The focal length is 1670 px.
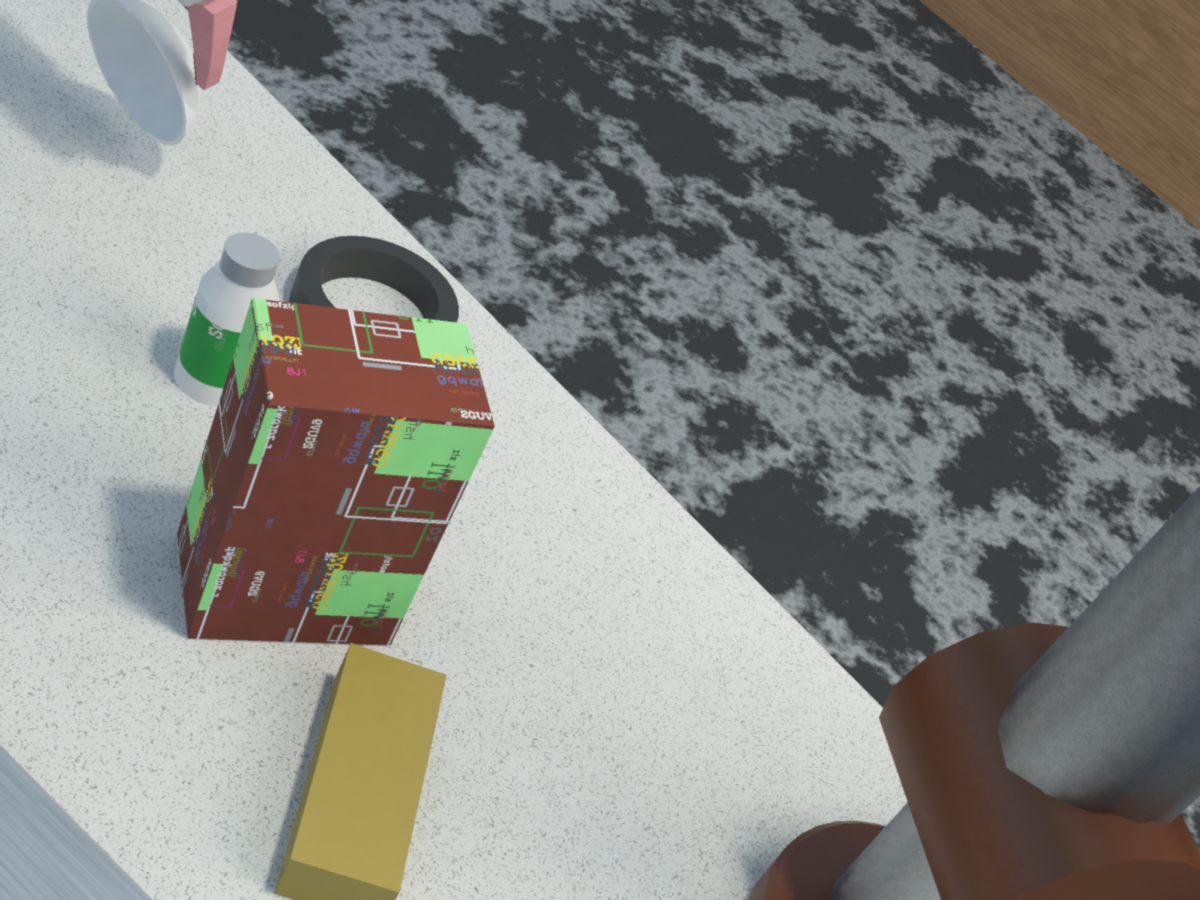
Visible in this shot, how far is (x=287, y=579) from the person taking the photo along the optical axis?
32.05 inches

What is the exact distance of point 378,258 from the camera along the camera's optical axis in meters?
1.066

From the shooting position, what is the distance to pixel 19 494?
85.3 cm

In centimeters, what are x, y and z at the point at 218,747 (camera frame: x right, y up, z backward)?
(-18.1, -14.1, -79.4)

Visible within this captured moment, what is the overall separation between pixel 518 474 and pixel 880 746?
0.868 feet

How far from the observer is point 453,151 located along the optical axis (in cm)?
251.7

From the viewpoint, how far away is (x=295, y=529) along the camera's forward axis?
788mm

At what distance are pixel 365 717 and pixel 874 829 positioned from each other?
0.271 metres

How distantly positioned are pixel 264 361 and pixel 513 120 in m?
1.960

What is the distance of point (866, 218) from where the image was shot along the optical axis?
2.844 meters

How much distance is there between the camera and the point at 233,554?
31.13 inches

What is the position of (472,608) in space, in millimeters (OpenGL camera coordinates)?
(-70, -87, -915)

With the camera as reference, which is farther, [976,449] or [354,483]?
[976,449]

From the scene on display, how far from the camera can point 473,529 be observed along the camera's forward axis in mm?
958

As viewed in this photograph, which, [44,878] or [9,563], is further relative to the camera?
[9,563]

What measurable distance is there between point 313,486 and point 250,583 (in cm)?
7.3

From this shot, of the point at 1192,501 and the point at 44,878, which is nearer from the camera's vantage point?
the point at 1192,501
